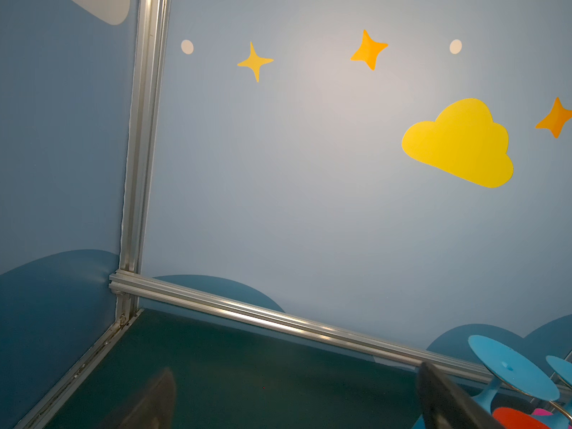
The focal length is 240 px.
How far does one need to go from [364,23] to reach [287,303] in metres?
0.531

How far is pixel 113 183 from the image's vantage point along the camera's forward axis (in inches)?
17.70

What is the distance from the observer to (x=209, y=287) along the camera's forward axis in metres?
0.550

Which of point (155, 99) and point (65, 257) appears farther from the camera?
point (155, 99)

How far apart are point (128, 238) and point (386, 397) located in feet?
2.086

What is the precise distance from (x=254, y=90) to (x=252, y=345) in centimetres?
48.5

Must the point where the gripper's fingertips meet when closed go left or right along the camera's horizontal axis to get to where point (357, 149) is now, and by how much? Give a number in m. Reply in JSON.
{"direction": "right", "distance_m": 0.139}

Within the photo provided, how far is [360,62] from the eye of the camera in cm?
44.2

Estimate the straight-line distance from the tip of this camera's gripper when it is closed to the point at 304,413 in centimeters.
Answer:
45.1

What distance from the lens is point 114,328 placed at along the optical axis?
496mm

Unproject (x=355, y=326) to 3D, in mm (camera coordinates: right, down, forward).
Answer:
(179, 267, 585)

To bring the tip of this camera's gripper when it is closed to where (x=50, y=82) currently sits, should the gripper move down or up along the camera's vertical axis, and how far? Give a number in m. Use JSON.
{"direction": "up", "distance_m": 0.208}

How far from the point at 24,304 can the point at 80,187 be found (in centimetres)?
16.5

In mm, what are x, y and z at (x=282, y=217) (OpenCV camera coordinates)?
(-5, 9, 510)

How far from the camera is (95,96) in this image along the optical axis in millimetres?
388

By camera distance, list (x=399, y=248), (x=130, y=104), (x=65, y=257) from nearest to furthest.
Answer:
(x=65, y=257) < (x=130, y=104) < (x=399, y=248)

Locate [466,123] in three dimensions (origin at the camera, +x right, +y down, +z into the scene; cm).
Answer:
(34.7, -16.1, 46.9)

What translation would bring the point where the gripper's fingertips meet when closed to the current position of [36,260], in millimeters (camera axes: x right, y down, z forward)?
(-341, -2, 248)

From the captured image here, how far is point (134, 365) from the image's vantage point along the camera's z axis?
1.393 feet

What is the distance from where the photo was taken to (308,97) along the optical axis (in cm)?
45.6

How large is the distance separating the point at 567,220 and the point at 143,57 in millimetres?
905

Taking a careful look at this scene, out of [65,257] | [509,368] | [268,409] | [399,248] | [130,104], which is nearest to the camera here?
[509,368]

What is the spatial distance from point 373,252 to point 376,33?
0.383m

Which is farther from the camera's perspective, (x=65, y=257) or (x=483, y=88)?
(x=483, y=88)

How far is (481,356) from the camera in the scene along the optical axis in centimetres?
22.7

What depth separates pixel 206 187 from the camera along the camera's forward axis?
1.620 feet
